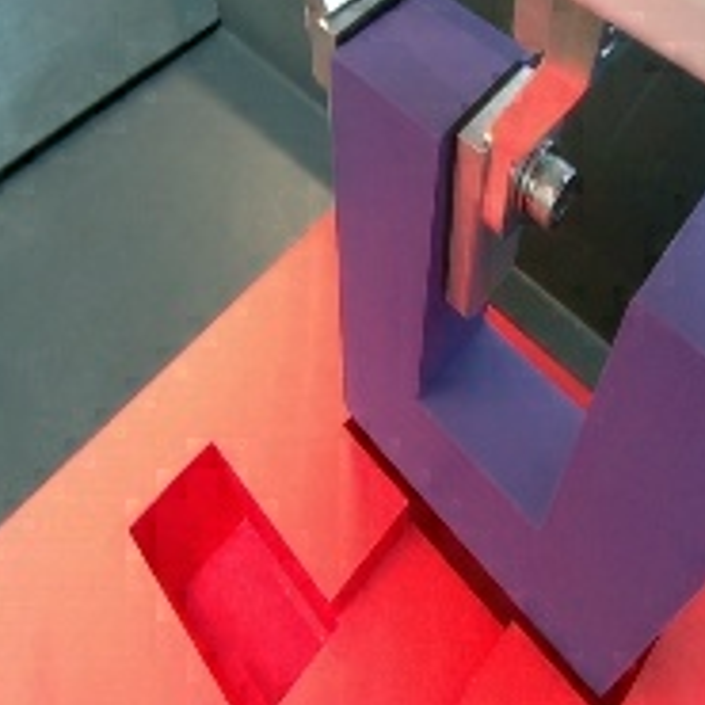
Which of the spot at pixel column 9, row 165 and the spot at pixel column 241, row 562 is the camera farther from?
The spot at pixel column 9, row 165.
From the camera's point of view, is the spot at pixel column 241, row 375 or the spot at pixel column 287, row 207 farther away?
The spot at pixel column 287, row 207.
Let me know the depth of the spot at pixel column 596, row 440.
About 119 millimeters.
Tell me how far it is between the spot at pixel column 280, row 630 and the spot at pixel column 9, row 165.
About 290 millimeters.
